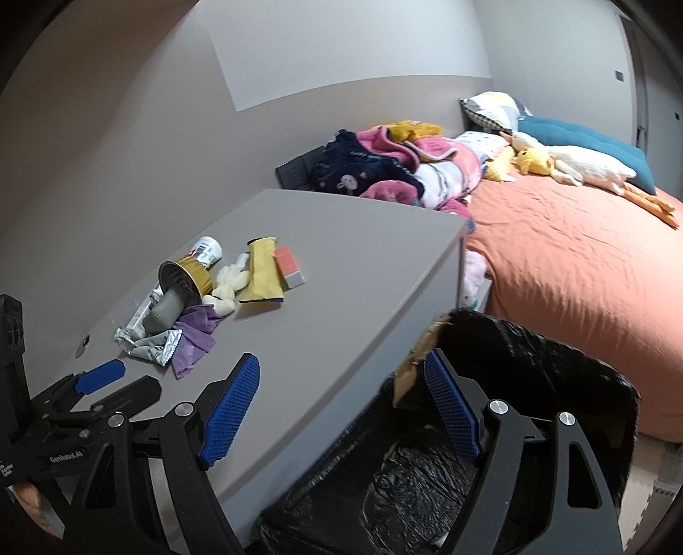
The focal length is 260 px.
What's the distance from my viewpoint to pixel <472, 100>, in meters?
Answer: 1.215 meters
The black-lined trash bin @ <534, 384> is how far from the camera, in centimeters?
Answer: 25.6 centimeters
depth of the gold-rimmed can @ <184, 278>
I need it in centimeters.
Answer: 27.4 centimeters
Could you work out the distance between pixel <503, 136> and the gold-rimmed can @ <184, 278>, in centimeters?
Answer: 168.8 centimeters
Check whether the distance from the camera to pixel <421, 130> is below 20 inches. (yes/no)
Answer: no
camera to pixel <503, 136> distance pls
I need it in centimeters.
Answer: 114.7 centimeters
